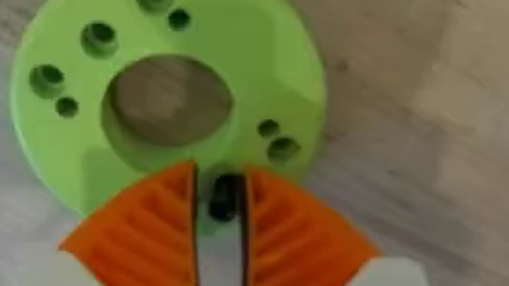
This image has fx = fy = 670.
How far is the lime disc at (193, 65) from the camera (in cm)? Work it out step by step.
Real size ≈ 8.6 cm
Edge pixels: (8, 96), (315, 46)
Size in the image = sqrt((315 - 8)^2 + (96 - 46)^2) = 311 px
Distance from the camera = focal length * real size / size in the image = 670 * 8.6 / 311 = 18.5 cm
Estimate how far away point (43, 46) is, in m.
0.178
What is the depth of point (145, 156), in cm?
20.8
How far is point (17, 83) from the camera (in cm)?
18.4
